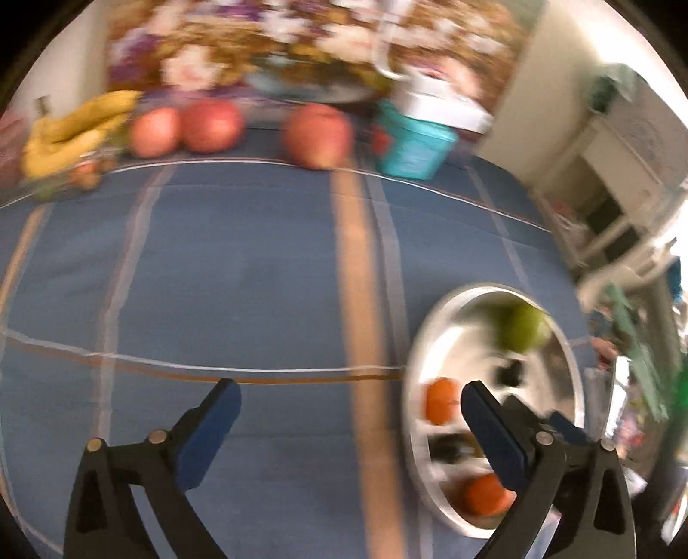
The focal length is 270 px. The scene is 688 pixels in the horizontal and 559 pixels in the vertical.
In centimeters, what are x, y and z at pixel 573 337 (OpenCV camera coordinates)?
(33.9, 5.3, 28.6)

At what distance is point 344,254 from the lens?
0.734 ft

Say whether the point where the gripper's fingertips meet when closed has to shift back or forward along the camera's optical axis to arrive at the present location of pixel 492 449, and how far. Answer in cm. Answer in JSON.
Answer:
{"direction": "back", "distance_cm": 5.8}

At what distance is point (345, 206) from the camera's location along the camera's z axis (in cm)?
24.9

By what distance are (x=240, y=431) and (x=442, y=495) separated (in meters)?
0.142

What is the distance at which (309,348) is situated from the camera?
18.6cm

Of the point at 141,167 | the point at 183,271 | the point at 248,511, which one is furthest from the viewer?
the point at 141,167

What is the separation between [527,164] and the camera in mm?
428

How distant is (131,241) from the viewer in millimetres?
176

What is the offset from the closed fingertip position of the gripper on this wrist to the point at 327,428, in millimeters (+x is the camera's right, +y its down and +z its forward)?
(-13, 51, 34)

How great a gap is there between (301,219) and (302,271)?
0.180 ft

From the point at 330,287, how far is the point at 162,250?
0.495 ft

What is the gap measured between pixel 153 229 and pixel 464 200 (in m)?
0.378

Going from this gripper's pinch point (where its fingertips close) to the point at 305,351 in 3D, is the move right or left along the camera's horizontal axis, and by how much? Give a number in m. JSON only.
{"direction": "left", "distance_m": 0.029}

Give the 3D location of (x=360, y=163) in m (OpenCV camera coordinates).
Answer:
(0.016, -0.174, 0.299)

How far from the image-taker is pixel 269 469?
14.2 centimetres

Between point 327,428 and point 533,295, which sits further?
point 533,295

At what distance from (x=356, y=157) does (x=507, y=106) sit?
33.4cm

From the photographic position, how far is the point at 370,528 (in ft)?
0.448

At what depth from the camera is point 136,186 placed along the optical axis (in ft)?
0.655

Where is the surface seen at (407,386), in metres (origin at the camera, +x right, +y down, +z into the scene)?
(0.039, 0.055, 0.162)

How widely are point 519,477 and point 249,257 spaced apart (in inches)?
8.54

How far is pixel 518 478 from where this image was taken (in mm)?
54

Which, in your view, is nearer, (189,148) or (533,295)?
(189,148)

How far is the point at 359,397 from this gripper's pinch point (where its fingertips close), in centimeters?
6.0

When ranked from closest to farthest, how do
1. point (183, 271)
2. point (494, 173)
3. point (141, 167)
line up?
point (183, 271) < point (141, 167) < point (494, 173)

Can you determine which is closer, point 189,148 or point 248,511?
point 248,511
